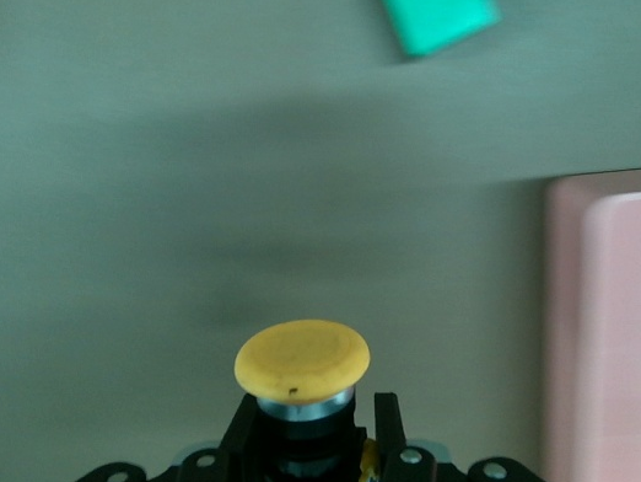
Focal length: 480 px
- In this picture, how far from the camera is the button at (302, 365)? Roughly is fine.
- 0.14 m.
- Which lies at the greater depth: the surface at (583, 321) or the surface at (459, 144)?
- The surface at (459, 144).
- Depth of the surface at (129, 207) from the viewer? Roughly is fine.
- 0.39 m.
